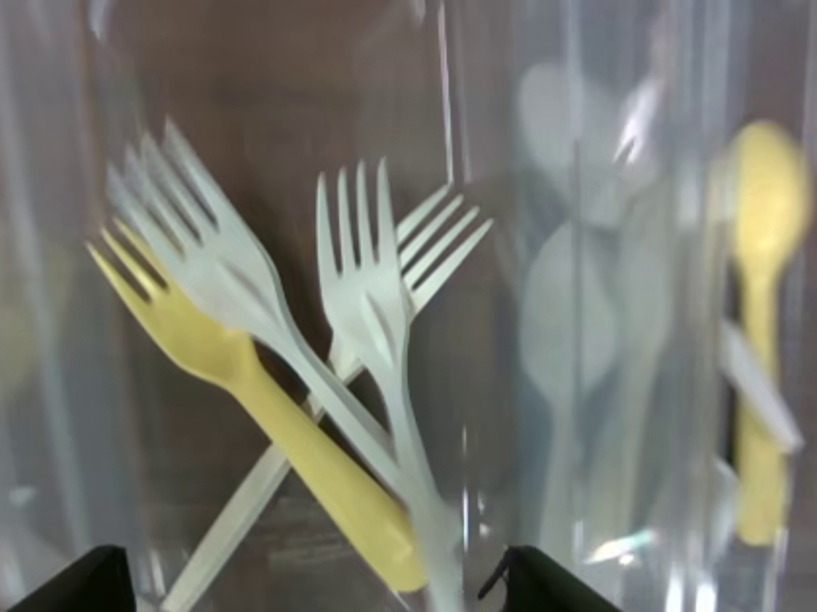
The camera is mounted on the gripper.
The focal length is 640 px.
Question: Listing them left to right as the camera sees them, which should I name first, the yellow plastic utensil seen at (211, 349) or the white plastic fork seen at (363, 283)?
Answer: The yellow plastic utensil.

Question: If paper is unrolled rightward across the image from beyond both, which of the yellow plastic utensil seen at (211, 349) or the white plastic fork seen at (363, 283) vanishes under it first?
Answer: The yellow plastic utensil.

